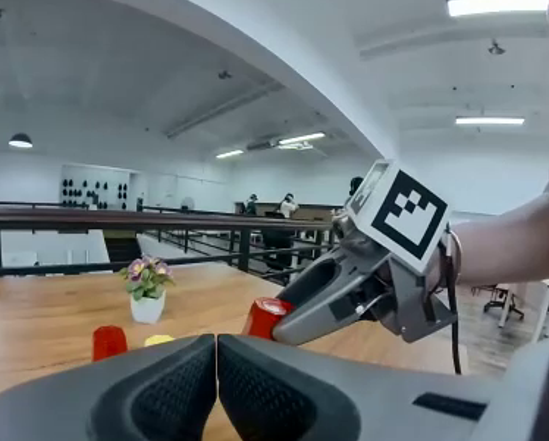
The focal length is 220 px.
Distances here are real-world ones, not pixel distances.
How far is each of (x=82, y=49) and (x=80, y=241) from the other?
380.1cm

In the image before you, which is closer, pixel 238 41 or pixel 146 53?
pixel 238 41

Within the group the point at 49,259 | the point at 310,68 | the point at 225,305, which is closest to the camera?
the point at 225,305

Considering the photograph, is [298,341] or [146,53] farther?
[146,53]

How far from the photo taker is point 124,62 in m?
2.384

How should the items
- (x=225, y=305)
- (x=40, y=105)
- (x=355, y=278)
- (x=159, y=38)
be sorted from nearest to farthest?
(x=355, y=278), (x=225, y=305), (x=159, y=38), (x=40, y=105)

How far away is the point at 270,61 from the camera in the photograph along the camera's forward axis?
1422mm

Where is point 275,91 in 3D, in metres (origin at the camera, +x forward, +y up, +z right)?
(3.560, 2.189, 0.094)

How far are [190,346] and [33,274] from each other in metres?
0.917

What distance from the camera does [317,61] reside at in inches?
73.70

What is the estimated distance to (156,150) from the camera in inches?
184.35

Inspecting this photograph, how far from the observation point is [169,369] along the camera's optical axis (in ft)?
0.205

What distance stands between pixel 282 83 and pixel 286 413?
2.033 metres

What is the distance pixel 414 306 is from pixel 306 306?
0.091 m

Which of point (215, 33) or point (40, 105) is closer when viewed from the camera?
point (215, 33)

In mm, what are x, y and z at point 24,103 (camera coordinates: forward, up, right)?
(2300, 2474, -4696)

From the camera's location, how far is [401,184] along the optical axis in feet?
0.551

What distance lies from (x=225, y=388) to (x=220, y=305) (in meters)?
0.544

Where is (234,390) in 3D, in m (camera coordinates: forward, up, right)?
(0.083, -0.076, -0.014)

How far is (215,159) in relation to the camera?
5.233m

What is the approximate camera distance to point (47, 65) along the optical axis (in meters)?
1.822

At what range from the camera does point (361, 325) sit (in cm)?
58.5

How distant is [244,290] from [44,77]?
459.9 cm
